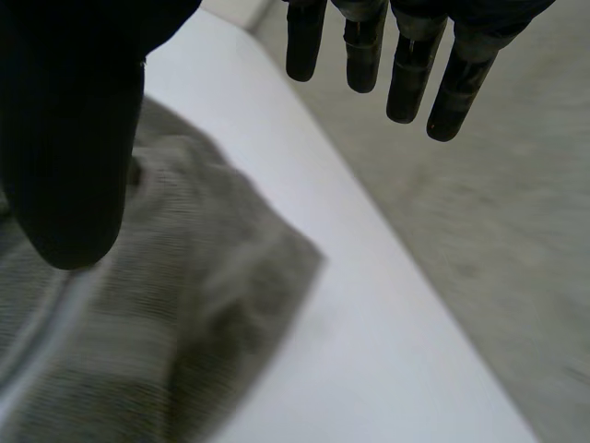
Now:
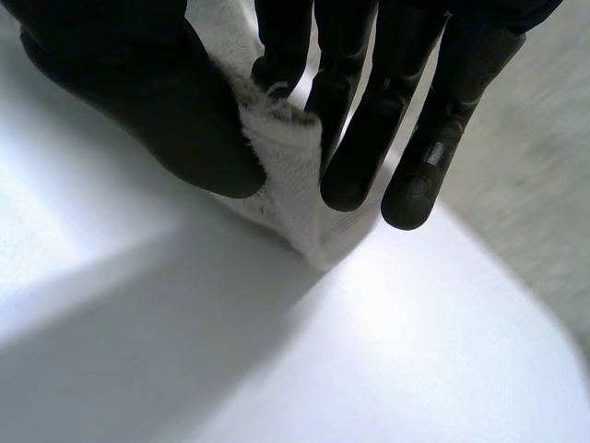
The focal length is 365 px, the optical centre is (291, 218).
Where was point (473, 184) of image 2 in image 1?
[541, 358]
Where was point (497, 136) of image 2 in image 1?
[572, 318]
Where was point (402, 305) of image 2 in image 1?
out of view
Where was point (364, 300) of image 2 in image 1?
out of view
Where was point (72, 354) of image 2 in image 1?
out of view
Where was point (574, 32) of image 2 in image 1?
out of view
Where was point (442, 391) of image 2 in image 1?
out of view
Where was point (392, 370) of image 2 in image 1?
out of view
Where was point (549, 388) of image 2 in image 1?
out of view
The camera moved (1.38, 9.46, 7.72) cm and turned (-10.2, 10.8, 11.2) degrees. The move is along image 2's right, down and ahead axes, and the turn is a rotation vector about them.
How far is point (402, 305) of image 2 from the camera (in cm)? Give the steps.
Same point in image 1: out of view, so can't triangulate
Depth ≈ 34.1 cm
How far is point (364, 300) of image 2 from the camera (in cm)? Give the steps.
Same point in image 1: out of view, so can't triangulate
Depth ≈ 30.6 cm
